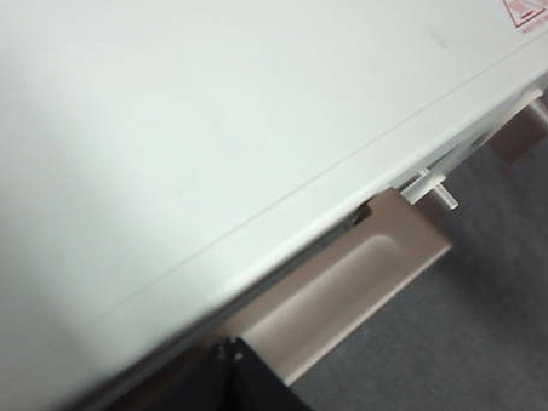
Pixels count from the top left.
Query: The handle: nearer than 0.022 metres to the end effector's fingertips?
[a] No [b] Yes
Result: a
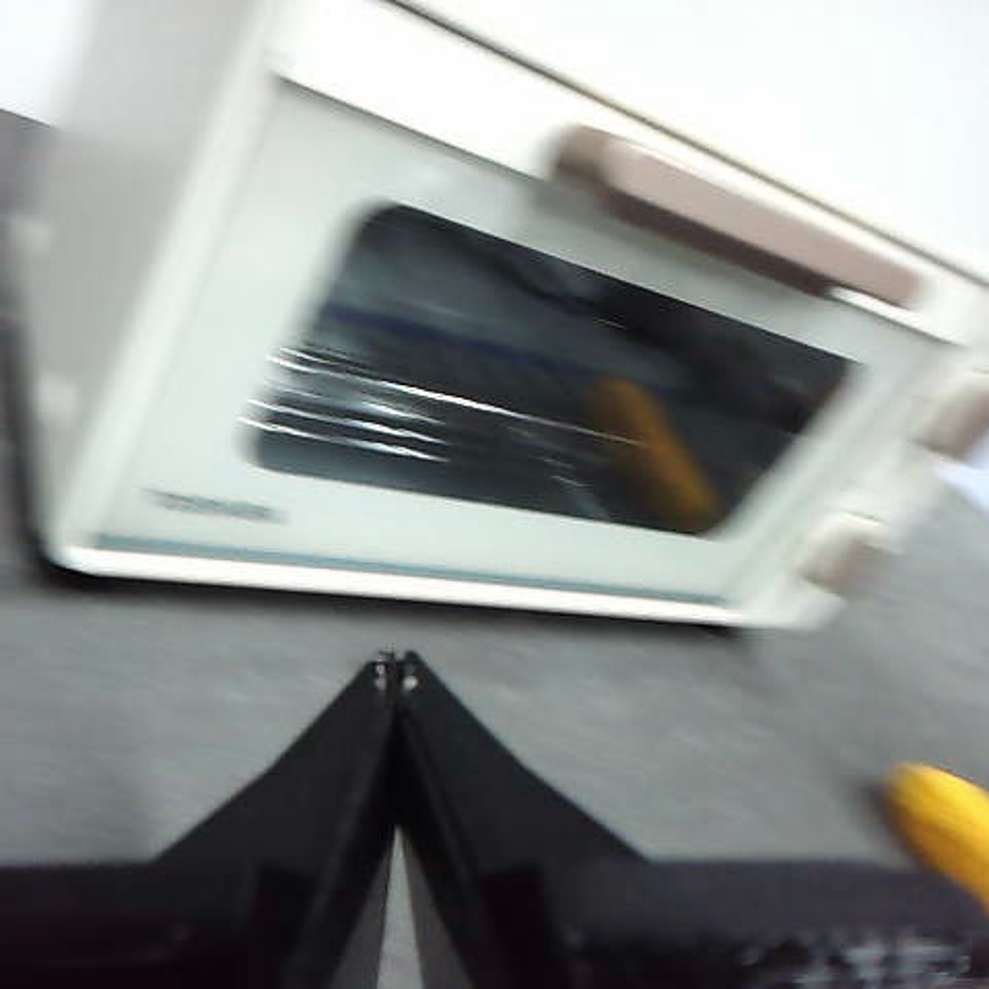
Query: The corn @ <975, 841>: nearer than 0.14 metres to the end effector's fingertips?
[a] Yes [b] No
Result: b
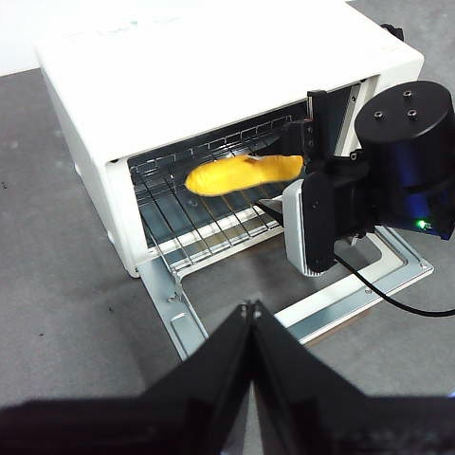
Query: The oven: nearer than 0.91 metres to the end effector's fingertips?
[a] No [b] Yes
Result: b
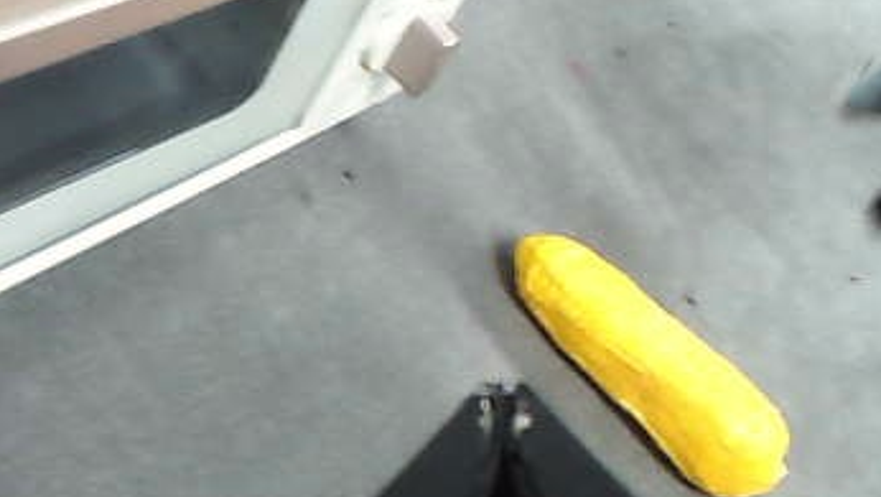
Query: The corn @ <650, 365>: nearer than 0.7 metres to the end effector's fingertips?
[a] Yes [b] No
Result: a
